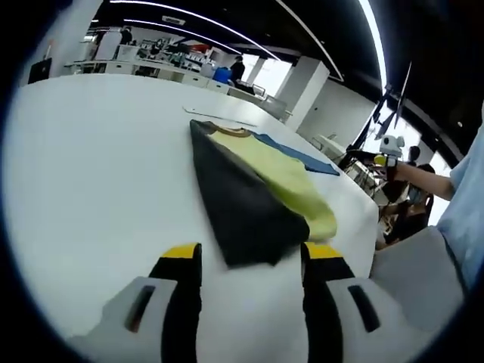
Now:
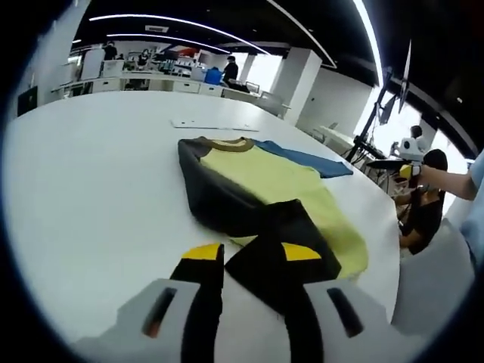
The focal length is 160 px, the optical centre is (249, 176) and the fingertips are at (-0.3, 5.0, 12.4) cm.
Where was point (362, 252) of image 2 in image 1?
[331, 220]
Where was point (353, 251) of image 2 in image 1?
[322, 218]
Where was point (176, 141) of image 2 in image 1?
[188, 121]
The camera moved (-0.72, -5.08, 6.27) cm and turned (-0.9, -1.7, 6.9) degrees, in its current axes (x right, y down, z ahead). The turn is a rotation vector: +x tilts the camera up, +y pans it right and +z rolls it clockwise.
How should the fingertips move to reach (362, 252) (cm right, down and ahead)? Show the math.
Same point in image 1: (331, 220)
Lens distortion: too large to triangulate
Estimated depth ~ 15.3 cm
Right of the camera ~ 15.0 cm
Down from the camera ~ 10.1 cm
Offset = (right, down, depth) - fingertips = (15.0, 10.1, 15.3) - (-0.3, 5.0, 12.4) = (15.3, 5.1, 2.9) cm
Would the fingertips close on that exact spot? no
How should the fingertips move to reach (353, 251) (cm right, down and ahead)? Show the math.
Same point in image 1: (322, 218)
Lens distortion: too large to triangulate
Estimated depth ~ 15.9 cm
Right of the camera ~ 13.7 cm
Down from the camera ~ 9.8 cm
Offset = (right, down, depth) - fingertips = (13.7, 9.8, 15.9) - (-0.3, 5.0, 12.4) = (14.0, 4.8, 3.5) cm
Would the fingertips close on that exact spot? no
